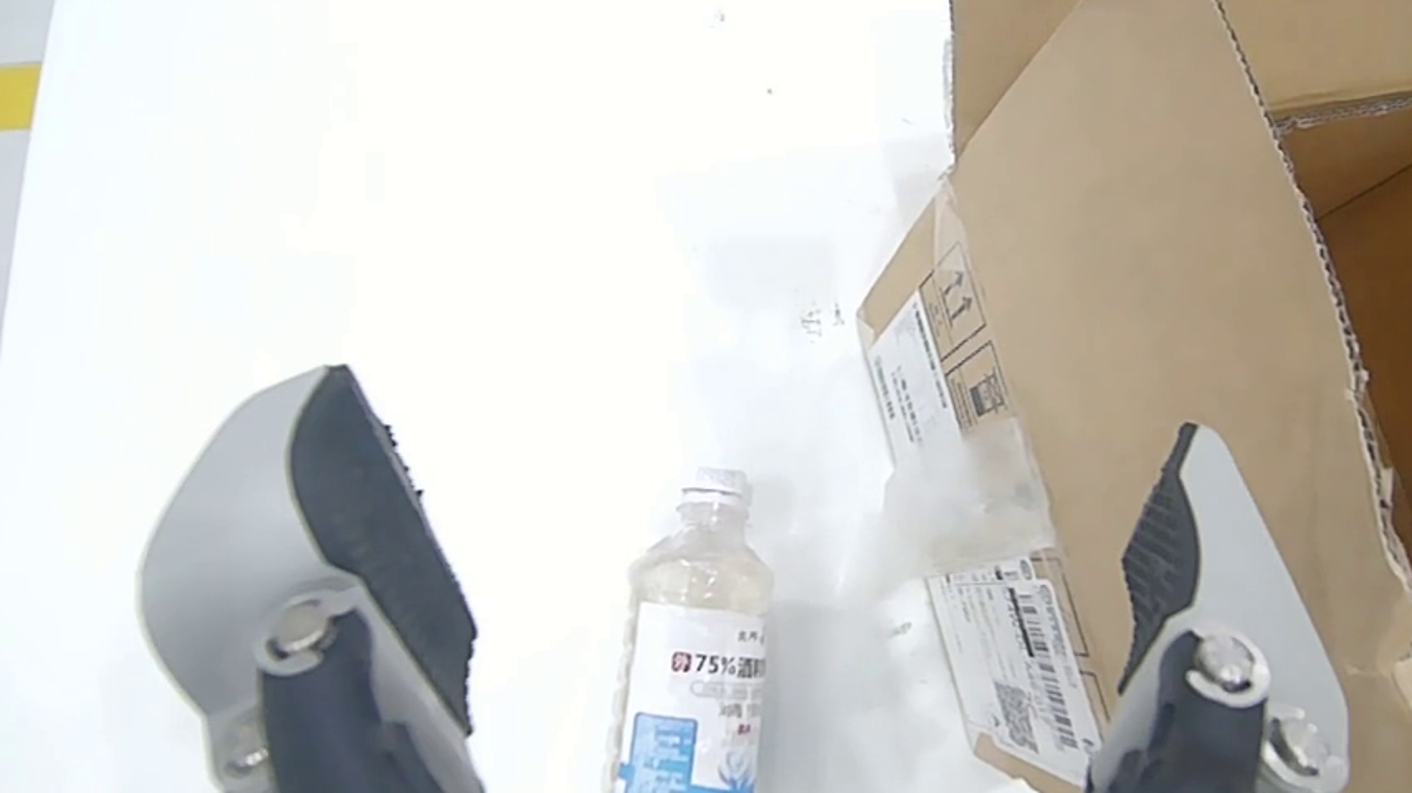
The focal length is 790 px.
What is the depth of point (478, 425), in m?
0.388
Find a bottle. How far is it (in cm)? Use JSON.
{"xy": [680, 783], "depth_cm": 30.5}
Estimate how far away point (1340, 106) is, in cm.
30.1
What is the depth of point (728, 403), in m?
0.409
